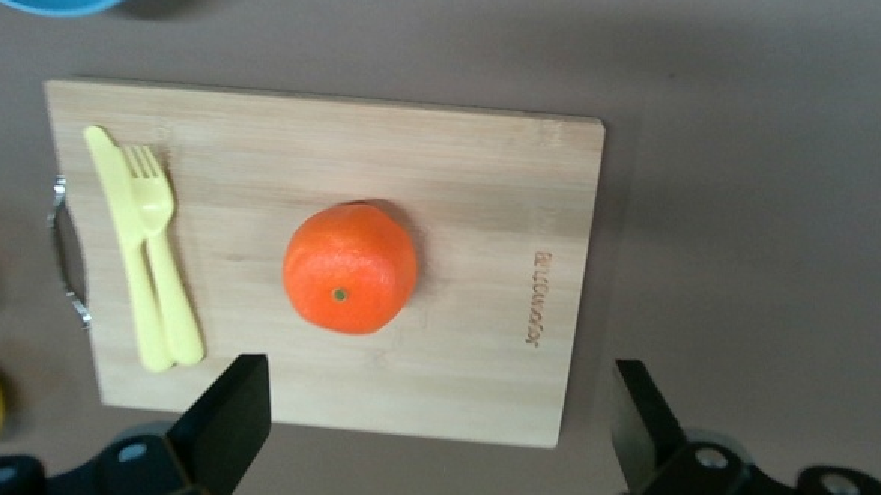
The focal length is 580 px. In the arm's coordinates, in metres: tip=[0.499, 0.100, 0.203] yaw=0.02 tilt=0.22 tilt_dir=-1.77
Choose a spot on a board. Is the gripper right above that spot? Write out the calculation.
Board: at (492, 190)
Going straight down, the gripper lands at: (475, 179)
Error right in the image ~ 0.010 m
Error up in the image ~ -0.007 m
Image right, in the arm's axes = (cos(yaw), sin(yaw)) = (cos(0.02), sin(0.02)) = (1.000, 0.020)
Image up, in the arm's axes = (-sin(yaw), cos(yaw)) = (-0.020, 1.000)
Move = error right * image right + error up * image up = 0.010 * (1.000, 0.020) + (-0.007) * (-0.020, 1.000) = (0.010, -0.007) m
Target = tip + move = (0.499, 0.100) + (0.010, -0.007) = (0.509, 0.093) m
Distance to move = sqrt(0.010**2 + (-0.007)**2) = 0.012 m
Lined up (within 0.02 m)? 0.012 < 0.02, so yes
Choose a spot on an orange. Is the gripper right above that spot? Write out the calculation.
Orange: at (351, 258)
Going straight down, the gripper lands at: (475, 179)
Error right in the image ~ -0.065 m
Error up in the image ~ -0.027 m
Image right, in the arm's axes = (cos(yaw), sin(yaw)) = (cos(0.02), sin(0.02)) = (1.000, 0.020)
Image up, in the arm's axes = (-sin(yaw), cos(yaw)) = (-0.020, 1.000)
Move = error right * image right + error up * image up = -0.065 * (1.000, 0.020) + (-0.027) * (-0.020, 1.000) = (-0.064, -0.028) m
Target = tip + move = (0.499, 0.100) + (-0.064, -0.028) = (0.435, 0.072) m
Distance to move = sqrt((-0.064)**2 + (-0.028)**2) = 0.070 m
Lined up (within 0.02 m)? 0.070 >= 0.02, so no
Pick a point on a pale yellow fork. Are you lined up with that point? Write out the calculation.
Pale yellow fork: at (151, 185)
Going straight down, the gripper lands at: (475, 179)
Error right in the image ~ -0.199 m
Error up in the image ~ -0.002 m
Image right, in the arm's axes = (cos(yaw), sin(yaw)) = (cos(0.02), sin(0.02)) = (1.000, 0.020)
Image up, in the arm's axes = (-sin(yaw), cos(yaw)) = (-0.020, 1.000)
Move = error right * image right + error up * image up = -0.199 * (1.000, 0.020) + (-0.002) * (-0.020, 1.000) = (-0.199, -0.006) m
Target = tip + move = (0.499, 0.100) + (-0.199, -0.006) = (0.300, 0.094) m
Distance to move = sqrt((-0.199)**2 + (-0.006)**2) = 0.199 m
Lined up (within 0.02 m)? 0.199 >= 0.02, so no
